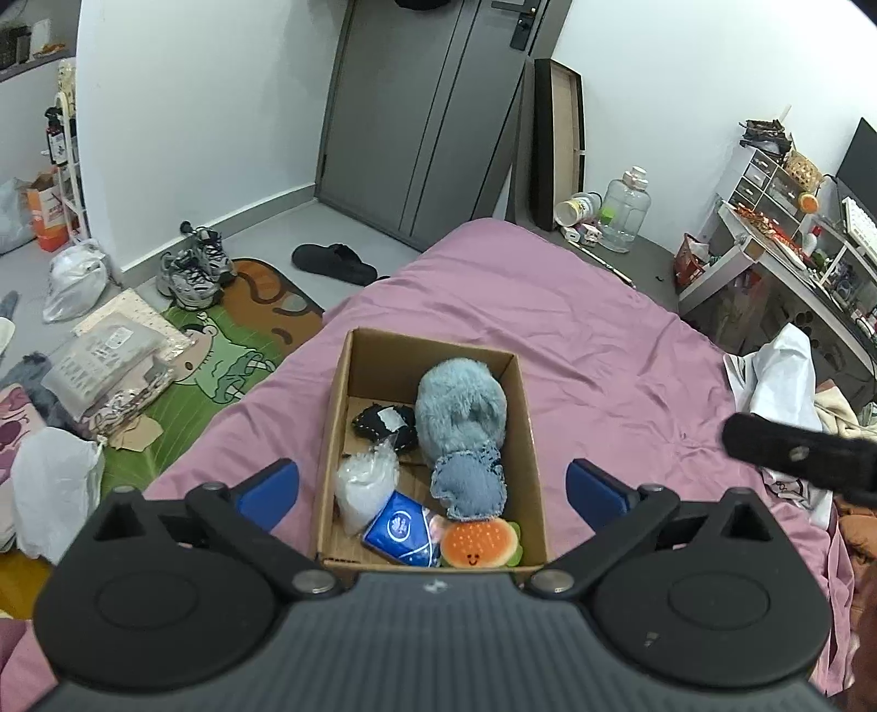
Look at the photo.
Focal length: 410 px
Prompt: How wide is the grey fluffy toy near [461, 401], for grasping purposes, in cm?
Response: 7 centimetres

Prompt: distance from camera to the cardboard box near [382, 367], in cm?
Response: 38 centimetres

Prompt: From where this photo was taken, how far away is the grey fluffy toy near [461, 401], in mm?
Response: 324 millimetres

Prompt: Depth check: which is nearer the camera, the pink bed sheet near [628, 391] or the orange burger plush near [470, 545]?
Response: the orange burger plush

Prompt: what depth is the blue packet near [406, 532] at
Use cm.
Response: 30 centimetres

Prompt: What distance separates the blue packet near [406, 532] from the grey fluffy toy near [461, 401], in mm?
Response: 114 millimetres

